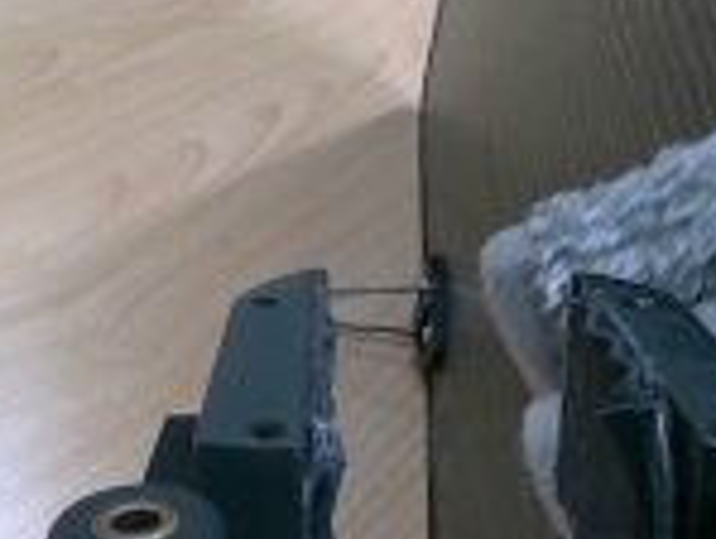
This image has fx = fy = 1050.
The photo places the point at 2,2 at a depth of 0.41 m.
The photo places the point at 213,122 at a depth of 0.42 m.
The photo places the point at 127,40 at a depth of 0.43 m.
The photo places the point at 60,411 at a depth of 0.30 m.
The photo places the point at 526,536 at a depth of 0.23 m.
The photo places the point at 502,238 at a depth of 0.13 m.
The point at 295,16 has a depth from the camera of 0.49 m.
The point at 2,2 and the point at 213,122 sit about 0.09 m from each other.
